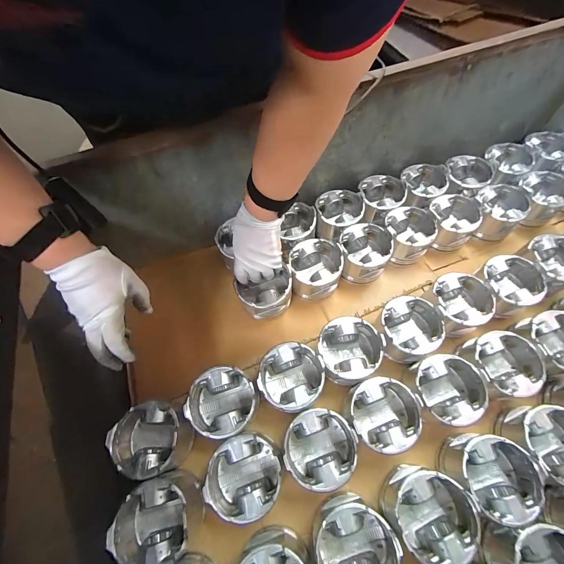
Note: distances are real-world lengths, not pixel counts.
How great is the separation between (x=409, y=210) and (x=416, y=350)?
0.987 feet

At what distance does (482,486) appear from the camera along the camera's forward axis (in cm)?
41.1

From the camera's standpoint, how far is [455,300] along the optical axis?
55.3cm

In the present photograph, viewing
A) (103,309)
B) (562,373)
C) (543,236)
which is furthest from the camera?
(543,236)

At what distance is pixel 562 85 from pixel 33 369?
43.33 inches

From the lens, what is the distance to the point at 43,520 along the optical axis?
0.957 feet

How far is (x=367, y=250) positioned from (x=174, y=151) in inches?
16.02

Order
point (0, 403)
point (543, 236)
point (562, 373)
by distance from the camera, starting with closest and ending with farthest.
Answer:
point (0, 403)
point (562, 373)
point (543, 236)

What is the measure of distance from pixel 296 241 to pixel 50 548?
530 mm

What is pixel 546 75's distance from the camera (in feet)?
1.944

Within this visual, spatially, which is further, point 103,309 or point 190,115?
point 190,115

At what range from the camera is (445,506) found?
0.406 m

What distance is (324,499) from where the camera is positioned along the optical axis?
44.1 centimetres

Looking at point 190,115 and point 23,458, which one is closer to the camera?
point 23,458

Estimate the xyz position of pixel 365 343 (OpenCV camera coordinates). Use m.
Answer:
(0.147, 0.108, 0.502)

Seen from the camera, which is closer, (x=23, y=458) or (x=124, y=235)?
(x=23, y=458)

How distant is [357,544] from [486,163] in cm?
76.7

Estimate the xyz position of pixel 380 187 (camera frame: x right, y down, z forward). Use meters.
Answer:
(0.227, -0.217, 0.656)

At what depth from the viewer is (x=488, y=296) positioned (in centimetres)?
49.7

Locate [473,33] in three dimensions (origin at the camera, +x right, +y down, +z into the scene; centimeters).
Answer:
(60.2, -78.0, 89.3)

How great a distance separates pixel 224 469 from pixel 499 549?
1.277 feet

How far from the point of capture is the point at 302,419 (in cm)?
41.2

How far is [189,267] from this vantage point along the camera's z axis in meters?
0.579
